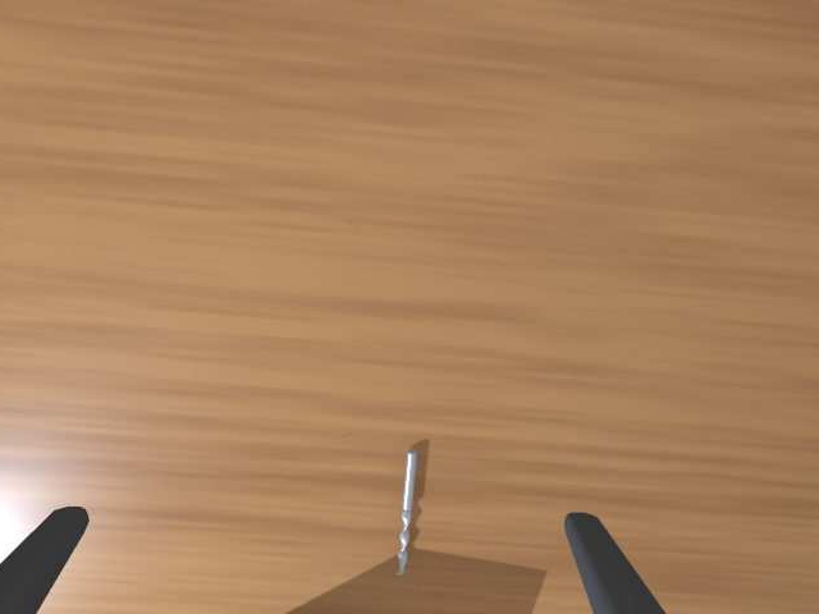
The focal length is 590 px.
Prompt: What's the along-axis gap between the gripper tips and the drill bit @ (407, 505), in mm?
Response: 89 mm

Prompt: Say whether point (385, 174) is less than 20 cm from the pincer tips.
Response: yes

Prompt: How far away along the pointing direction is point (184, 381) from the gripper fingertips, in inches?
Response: 4 in

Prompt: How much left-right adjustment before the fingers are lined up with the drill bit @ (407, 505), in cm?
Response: right by 2 cm

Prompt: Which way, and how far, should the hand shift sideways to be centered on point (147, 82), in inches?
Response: left by 2 in

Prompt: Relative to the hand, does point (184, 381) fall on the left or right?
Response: left

